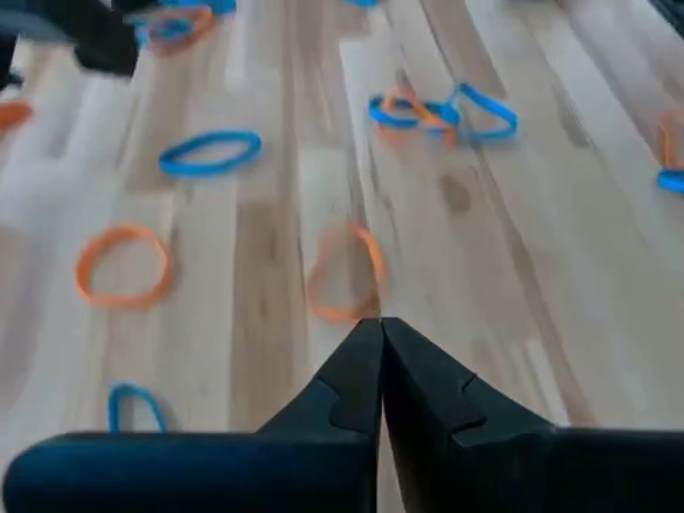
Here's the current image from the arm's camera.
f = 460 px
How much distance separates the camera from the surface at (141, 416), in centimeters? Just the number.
24.0

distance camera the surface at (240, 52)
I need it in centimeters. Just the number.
42.3

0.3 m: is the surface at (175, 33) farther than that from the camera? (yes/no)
yes

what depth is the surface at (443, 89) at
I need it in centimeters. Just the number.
38.7

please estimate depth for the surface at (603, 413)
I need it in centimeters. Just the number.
23.7

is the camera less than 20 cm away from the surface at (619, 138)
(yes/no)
no

